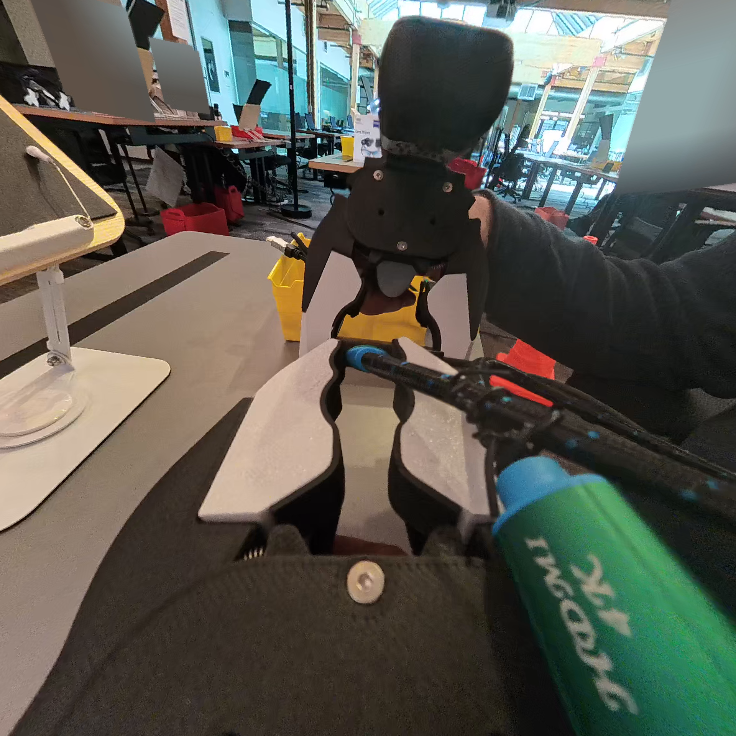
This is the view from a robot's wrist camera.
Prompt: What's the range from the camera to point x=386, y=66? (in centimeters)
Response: approx. 10.0 cm

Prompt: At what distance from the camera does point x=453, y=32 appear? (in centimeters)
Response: approx. 9.4 cm

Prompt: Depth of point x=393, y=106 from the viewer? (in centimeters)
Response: approx. 10.8 cm

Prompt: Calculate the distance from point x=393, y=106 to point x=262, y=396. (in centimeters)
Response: approx. 10.9 cm

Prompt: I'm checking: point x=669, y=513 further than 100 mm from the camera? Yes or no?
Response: yes

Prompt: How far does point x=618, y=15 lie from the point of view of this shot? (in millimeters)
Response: approx. 4387 mm

